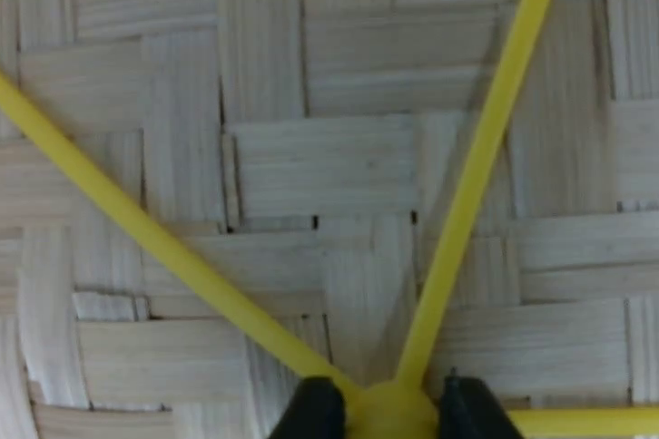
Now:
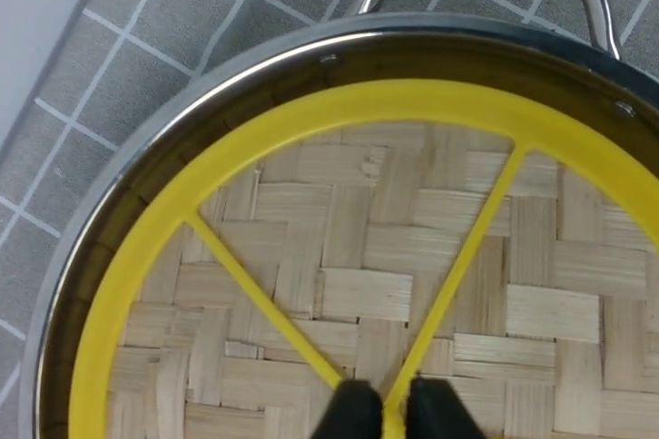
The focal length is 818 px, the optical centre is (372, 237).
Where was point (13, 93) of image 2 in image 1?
out of view
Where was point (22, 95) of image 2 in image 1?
out of view
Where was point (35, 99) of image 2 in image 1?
out of view
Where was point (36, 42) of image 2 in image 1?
out of view
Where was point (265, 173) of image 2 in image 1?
out of view
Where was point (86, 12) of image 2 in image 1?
out of view
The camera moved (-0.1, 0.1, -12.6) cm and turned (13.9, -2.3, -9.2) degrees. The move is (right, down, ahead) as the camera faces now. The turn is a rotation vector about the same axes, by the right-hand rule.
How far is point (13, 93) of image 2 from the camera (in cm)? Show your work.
In image 1: out of view, so can't triangulate
Estimated depth ≈ 35.6 cm
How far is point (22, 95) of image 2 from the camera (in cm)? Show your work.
In image 1: out of view, so can't triangulate
Estimated depth ≈ 36.3 cm
